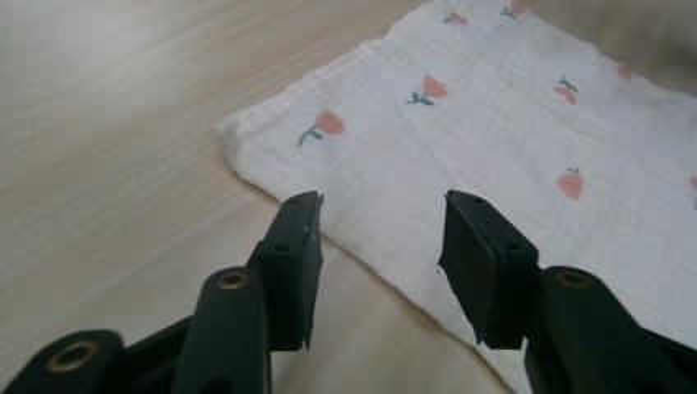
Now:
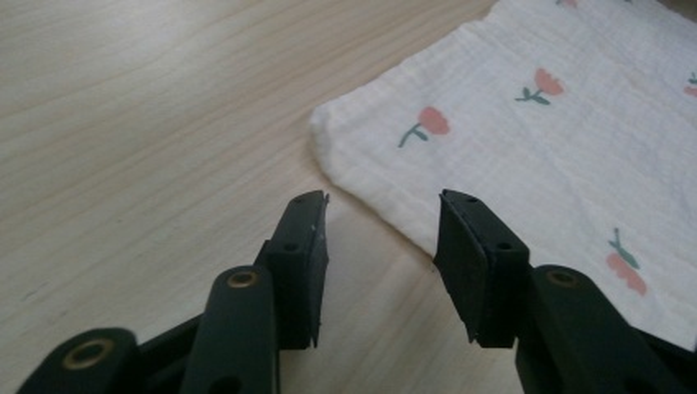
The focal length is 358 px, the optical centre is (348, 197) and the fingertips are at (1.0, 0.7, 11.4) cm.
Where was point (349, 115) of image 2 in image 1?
[256, 122]
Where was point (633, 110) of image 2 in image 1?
[508, 107]
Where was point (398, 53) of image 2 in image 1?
[304, 69]
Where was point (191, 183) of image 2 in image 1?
[118, 183]
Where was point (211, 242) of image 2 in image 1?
[133, 230]
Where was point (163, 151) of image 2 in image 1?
[94, 159]
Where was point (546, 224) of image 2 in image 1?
[421, 201]
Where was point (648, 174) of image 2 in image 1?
[513, 158]
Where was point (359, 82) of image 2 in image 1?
[267, 95]
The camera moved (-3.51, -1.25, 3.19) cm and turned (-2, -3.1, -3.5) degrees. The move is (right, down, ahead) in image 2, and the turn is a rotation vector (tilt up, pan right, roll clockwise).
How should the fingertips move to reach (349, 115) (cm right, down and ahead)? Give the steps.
Match in image 1: (256, 122)
Lens distortion: small
With the camera's turn undone = (256, 122) rotated by (2, 3.1, 3.5) degrees = (281, 105)
Disparity in x = 281 - 349 = -68 px
Pixels from centre = 281 - 348 = -67 px
Depth = (focal length · move right - pixels from centre · move ahead) / disparity = (358 · (-3.51) - (-67) · 3.19) / (-68) = (-1256.58 - (-213.73)) / (-68) = -1042.85 / (-68) = 15.3 cm
Right of the camera = (x - centre x) · depth / focal length = (349 - 348) · 15.3 / 358 = 0.0 cm
Down from the camera = (y - centre y) · depth / focal length = (115 - 197) · 15.3 / 358 = -3.5 cm
Offset = (right, down, depth) - fingertips = (0.0, -3.5, 15.3) - (1.0, 0.7, 11.4) = (-1.0, -4.2, 3.9) cm
Between the fingers? no
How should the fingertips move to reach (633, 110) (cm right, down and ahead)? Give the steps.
Match in image 1: (508, 107)
Lens distortion: small
With the camera's turn undone = (508, 107) rotated by (2, 3.1, 3.5) degrees = (539, 102)
Disparity in x = 539 - 633 = -94 px
Pixels from centre = 539 - 348 = 191 px
Depth = (focal length · move right - pixels from centre · move ahead) / disparity = (358 · (-3.51) - 191 · 3.19) / (-94) = (-1256.58 - 609.29) / (-94) = -1865.87 / (-94) = 19.8 cm
Right of the camera ≈ 15.9 cm
Down from the camera ≈ -4.9 cm
Offset = (right, down, depth) - fingertips = (15.9, -4.9, 19.8) - (1.0, 0.7, 11.4) = (14.9, -5.6, 8.4) cm
Between the fingers? no
